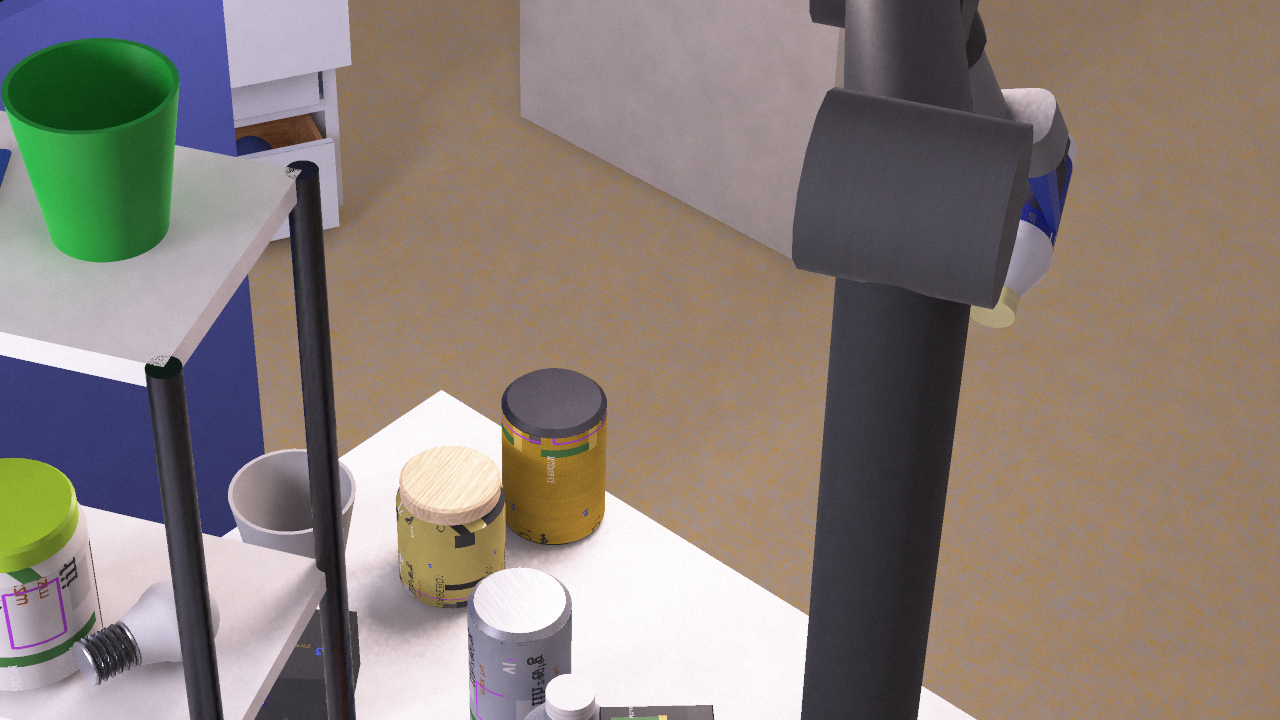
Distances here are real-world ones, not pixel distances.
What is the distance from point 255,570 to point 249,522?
0.326m

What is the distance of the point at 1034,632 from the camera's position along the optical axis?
2.743 m

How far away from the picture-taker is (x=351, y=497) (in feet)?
5.611

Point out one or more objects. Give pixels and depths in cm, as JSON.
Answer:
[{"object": "jar", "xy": [449, 524], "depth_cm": 168.1}, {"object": "can", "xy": [554, 455], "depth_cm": 172.7}]

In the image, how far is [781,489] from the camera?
2912 millimetres

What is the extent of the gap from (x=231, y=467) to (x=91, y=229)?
103.6 centimetres

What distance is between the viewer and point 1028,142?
106.4 cm

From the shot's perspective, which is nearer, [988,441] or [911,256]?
[911,256]

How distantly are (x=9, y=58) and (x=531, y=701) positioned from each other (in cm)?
59.0

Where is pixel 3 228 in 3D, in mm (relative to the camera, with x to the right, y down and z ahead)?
(-296, -61, 1163)

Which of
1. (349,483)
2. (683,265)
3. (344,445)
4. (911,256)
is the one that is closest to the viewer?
(911,256)

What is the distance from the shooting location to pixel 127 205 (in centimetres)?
112.4

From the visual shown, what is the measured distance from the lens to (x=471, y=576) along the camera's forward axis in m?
1.713

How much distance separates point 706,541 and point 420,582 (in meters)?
1.145

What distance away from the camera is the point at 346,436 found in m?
2.965

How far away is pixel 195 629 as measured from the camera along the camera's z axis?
1.180 m

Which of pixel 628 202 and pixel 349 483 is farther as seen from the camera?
pixel 628 202

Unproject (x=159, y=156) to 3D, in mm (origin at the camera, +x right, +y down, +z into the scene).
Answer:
(-215, -91, 1120)
